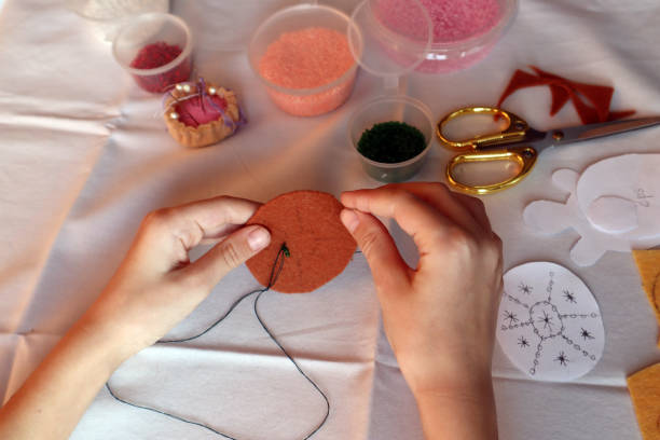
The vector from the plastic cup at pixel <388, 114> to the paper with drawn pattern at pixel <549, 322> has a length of 174 mm.
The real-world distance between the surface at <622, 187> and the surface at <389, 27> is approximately 190 mm.
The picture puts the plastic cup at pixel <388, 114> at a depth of 414 mm.
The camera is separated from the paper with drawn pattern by 348 mm.
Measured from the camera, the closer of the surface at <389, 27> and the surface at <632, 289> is the surface at <632, 289>.
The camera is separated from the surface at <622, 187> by 378 mm.
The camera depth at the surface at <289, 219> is 356 mm.
